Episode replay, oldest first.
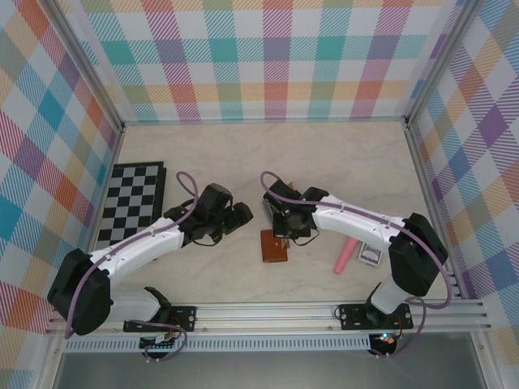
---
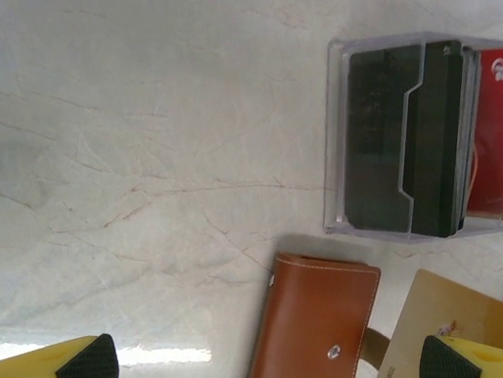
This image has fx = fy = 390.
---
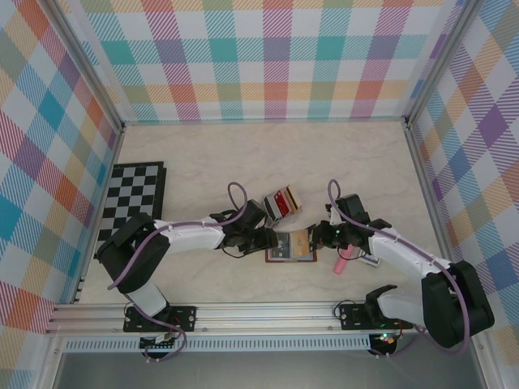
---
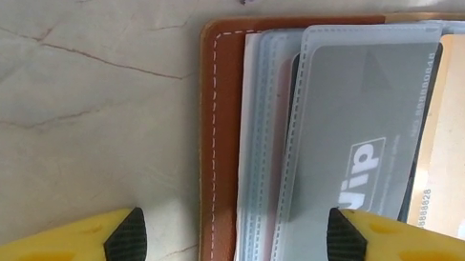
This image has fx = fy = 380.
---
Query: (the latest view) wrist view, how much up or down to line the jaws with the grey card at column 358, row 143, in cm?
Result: up: 1.2 cm
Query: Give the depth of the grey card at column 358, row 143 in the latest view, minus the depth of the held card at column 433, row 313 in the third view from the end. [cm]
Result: -8.9 cm
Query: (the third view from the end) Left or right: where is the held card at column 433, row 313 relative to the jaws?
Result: right
